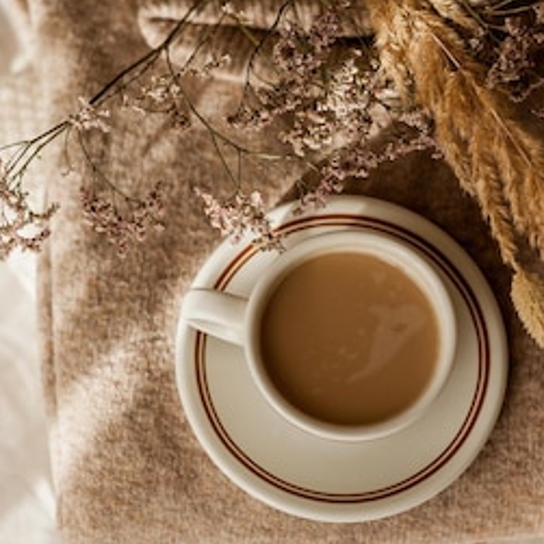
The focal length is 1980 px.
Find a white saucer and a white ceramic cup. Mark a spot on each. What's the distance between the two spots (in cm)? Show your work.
White saucer: at (341, 462), depth: about 88.2 cm
White ceramic cup: at (341, 332), depth: about 85.7 cm
Difference in the image plane: about 5.9 cm
Depth difference = 88.2 - 85.7 = 2.5 cm
Total distance = sqrt(difference in the image plane^2 + depth difference^2) = sqrt(5.9^2 + 2.5^2) = 6.4 cm
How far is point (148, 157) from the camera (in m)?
0.909
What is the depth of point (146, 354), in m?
0.909
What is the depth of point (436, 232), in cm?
88.6
